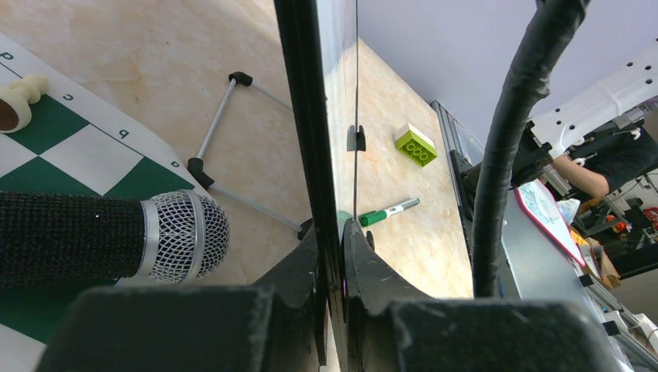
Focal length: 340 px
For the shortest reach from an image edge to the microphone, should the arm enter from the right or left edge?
Left
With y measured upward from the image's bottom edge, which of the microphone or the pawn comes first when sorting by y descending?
The pawn
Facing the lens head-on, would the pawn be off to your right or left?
Right
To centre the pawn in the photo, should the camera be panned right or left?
Left
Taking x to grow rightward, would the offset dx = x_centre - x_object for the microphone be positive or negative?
Positive
